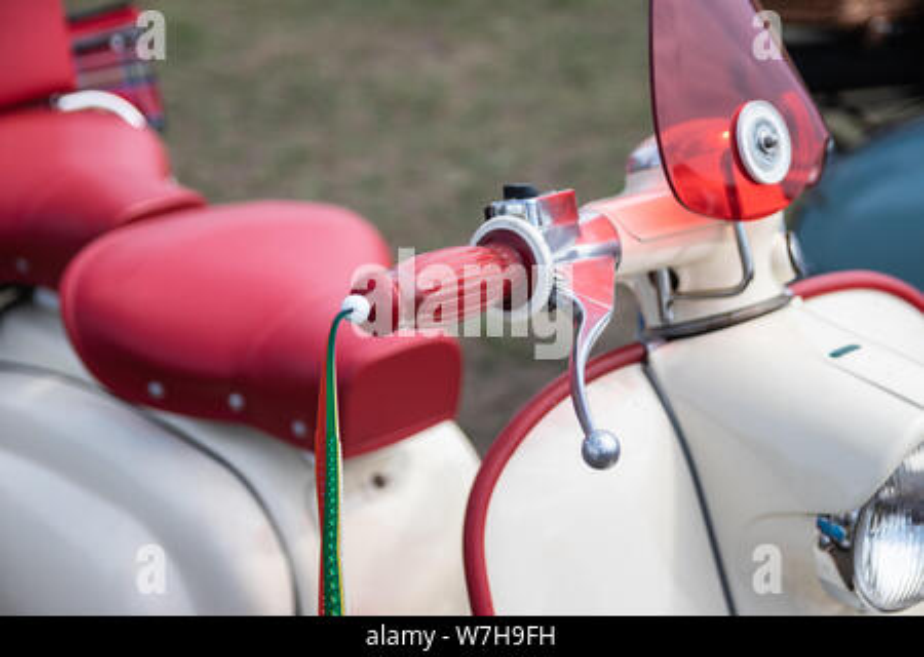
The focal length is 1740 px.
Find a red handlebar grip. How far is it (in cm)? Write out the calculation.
Position in the image: (444, 286)
Endpoints: (372, 306), (522, 265)
Span in pixels = √((522 − 372)² + (306 − 265)²) = 156 px
True span ≈ 9.3 cm
Distance from the camera = focal length × true span ÷ span in pixels = 1740 × 9.3 ÷ 156 = 103.7 cm
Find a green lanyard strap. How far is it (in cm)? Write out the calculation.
Position in the image: (329, 481)
Endpoints: (329, 614), (337, 315)
Span in pixels = √((337 − 329)² + (614 − 315)²) = 299 px
True span ≈ 18.3 cm
Distance from the camera = focal length × true span ÷ span in pixels = 1740 × 18.3 ÷ 299 = 106.5 cm
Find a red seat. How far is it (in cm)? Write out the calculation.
Position in the image: (251, 325)
Endpoints: (66, 276), (456, 378)
Span in pixels = √((456 − 66)² + (378 − 276)²) = 403 px
True span ≈ 32.5 cm
Distance from the camera = focal length × true span ÷ span in pixels = 1740 × 32.5 ÷ 403 = 140.3 cm
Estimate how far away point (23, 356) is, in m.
1.49
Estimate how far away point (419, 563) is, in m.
1.42
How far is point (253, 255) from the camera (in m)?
1.44
